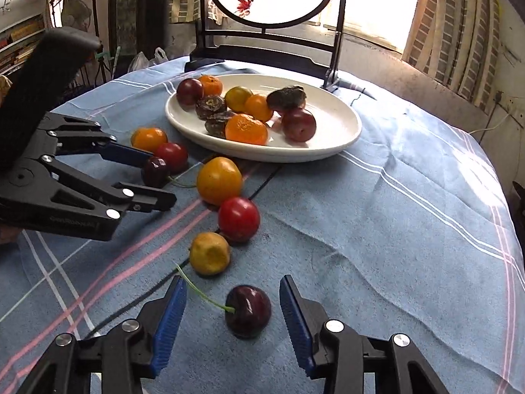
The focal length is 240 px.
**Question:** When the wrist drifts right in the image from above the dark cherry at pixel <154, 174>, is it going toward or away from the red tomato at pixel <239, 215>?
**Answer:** toward

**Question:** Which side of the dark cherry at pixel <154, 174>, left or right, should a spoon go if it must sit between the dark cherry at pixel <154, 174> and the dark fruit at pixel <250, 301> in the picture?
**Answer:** right

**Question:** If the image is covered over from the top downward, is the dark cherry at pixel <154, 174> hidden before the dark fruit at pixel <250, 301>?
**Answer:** yes

